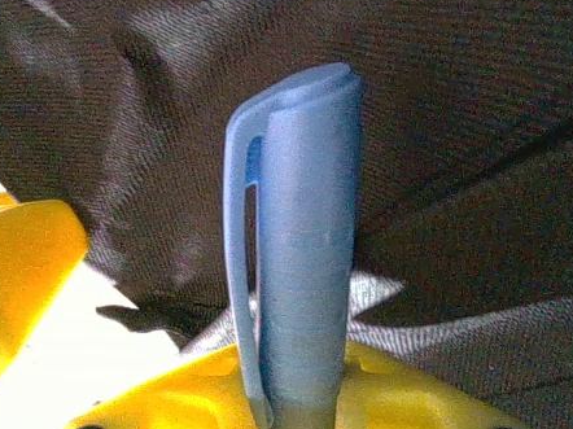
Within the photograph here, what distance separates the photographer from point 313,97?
60 mm

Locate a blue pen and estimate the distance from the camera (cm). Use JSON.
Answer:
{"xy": [298, 253], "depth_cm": 6.6}

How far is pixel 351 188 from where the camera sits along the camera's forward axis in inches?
2.58

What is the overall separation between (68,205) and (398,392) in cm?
10.5

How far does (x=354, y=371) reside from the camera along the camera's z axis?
0.263ft

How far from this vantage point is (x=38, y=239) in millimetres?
119

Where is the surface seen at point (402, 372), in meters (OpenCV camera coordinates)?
(0.018, 0.024, 0.079)

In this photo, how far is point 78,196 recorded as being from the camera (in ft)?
0.457

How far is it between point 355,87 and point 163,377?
0.051 meters

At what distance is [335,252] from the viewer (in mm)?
67

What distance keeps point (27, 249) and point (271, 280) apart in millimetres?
73

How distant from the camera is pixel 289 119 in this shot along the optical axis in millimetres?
60

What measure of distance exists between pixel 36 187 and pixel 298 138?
4.41 inches

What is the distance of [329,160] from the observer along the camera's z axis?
6.2 cm

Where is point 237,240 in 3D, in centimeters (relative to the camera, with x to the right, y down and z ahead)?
(-0.6, 0.3, 6.7)
